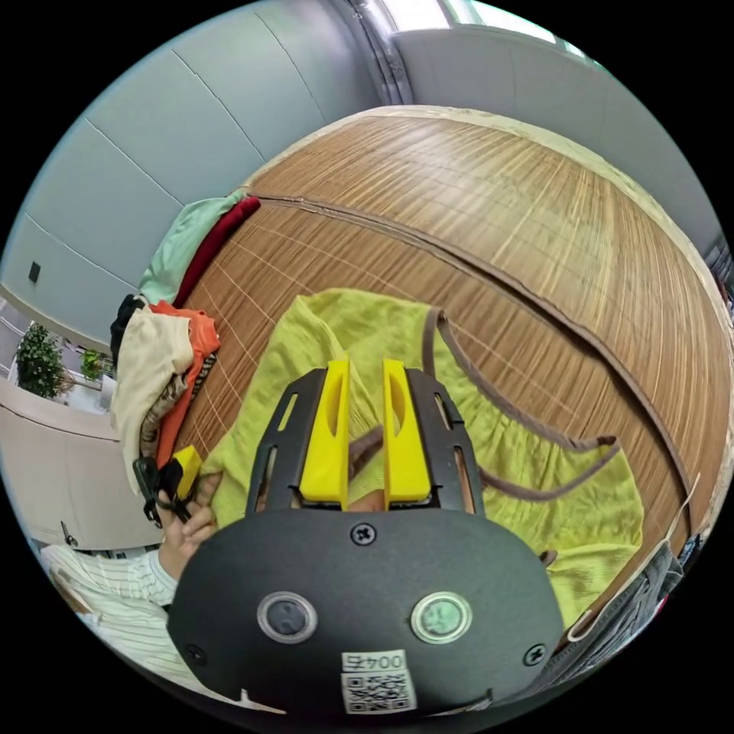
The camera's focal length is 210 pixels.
Question: Give the depth of pixel 224,231 relative to the camera. Measure in centimeters.
Answer: 42 centimeters

Question: For this image, determine the depth of pixel 371,458. Measure in centimeters.
Answer: 21 centimeters

Question: Compare pixel 422,380 with pixel 423,332: which one is closer to the camera?
Answer: Pixel 422,380

Question: Tell me the distance from the camera to pixel 438,435. Measure in centimeters.
Answer: 8 centimeters

Question: What is the depth value of pixel 260,209, in centimeters?
Answer: 43 centimeters

Question: how far away is pixel 411,206 from the camera in this shot
Measure in centimeters.
Answer: 29 centimeters

Question: How far do you reckon pixel 260,209 is from pixel 438,435, in centimeters?
Answer: 66 centimeters

